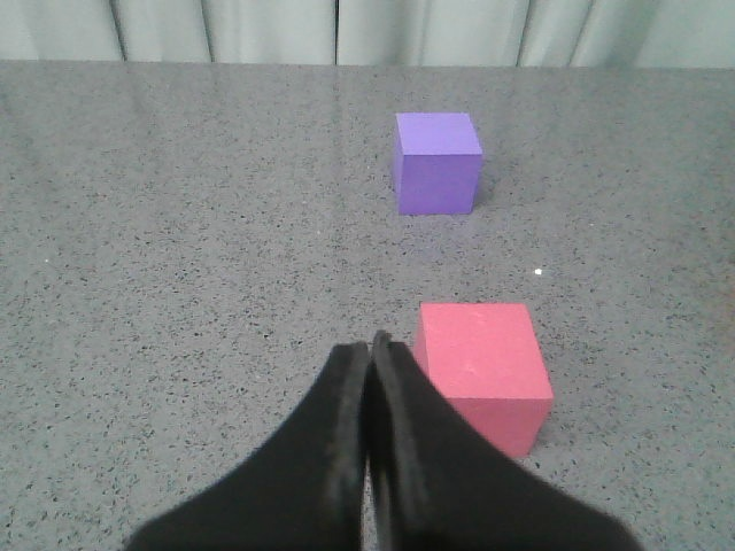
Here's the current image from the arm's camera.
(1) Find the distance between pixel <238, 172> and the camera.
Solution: 0.499 m.
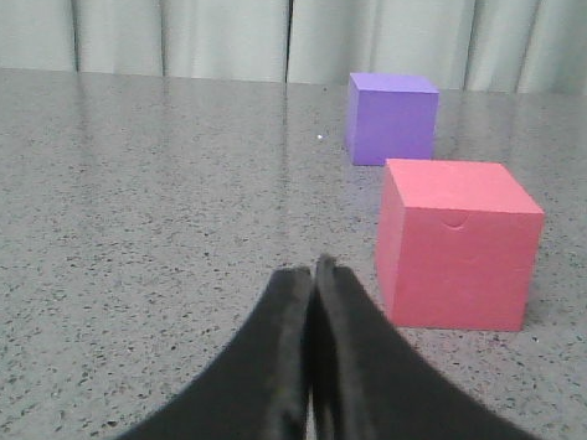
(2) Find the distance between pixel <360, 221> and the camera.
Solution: 0.377 m.
